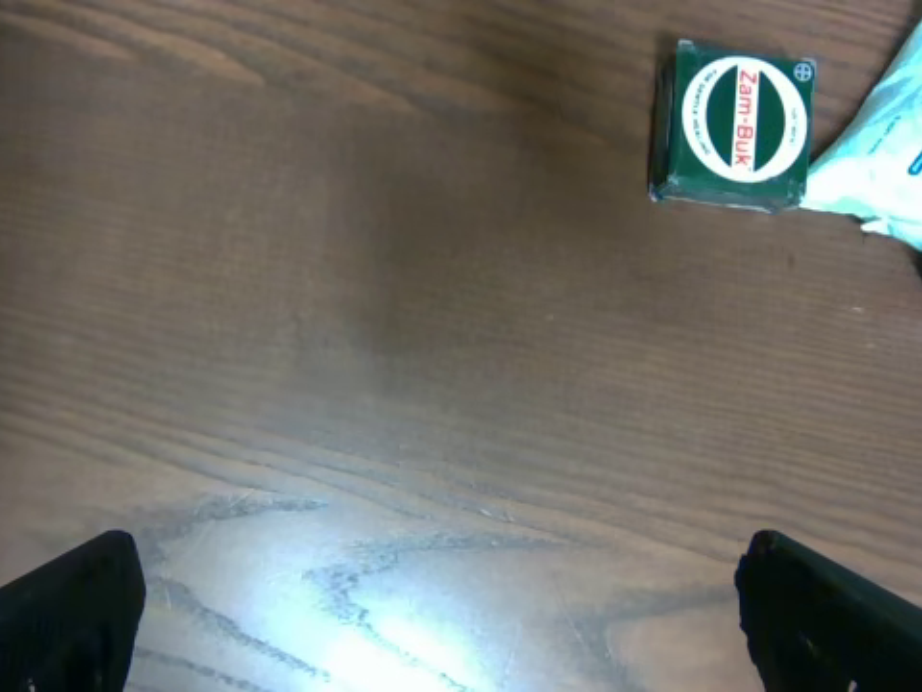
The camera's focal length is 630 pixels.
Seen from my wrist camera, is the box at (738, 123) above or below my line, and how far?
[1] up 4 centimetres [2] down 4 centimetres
[1] up 4 centimetres
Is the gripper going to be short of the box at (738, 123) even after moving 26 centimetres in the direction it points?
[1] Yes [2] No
[2] No
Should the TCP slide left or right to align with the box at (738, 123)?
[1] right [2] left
[1] right
